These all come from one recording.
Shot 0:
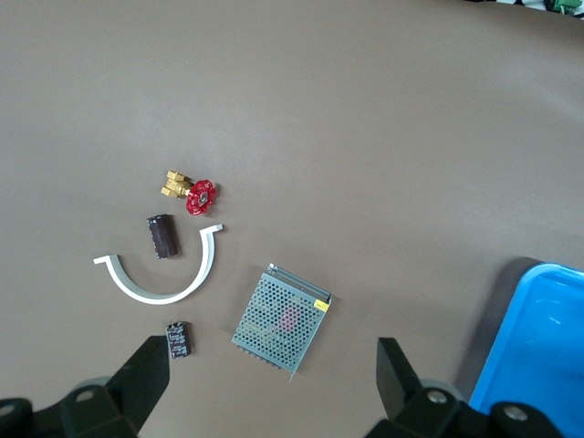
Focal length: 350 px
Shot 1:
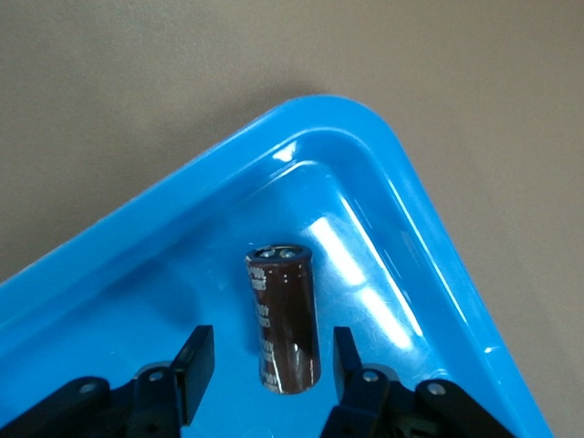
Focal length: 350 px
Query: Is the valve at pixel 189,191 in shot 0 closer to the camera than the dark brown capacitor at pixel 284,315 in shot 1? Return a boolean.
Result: false
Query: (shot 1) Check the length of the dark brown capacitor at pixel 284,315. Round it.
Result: ~0.07 meters
